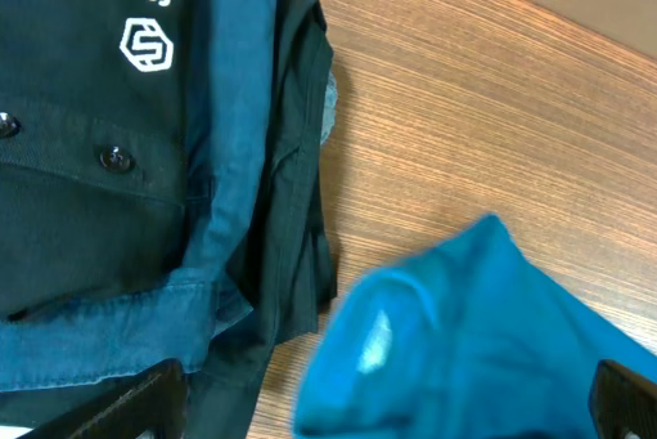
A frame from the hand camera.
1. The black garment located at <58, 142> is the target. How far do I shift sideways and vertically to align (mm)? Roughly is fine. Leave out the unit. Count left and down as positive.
132, -32
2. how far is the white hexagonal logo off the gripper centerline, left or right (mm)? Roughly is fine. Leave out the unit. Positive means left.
111
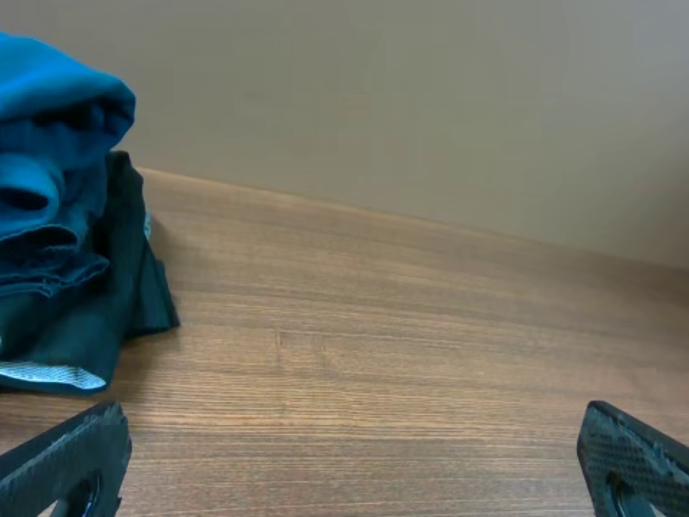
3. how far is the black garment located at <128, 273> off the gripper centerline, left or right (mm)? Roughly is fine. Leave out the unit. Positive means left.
145
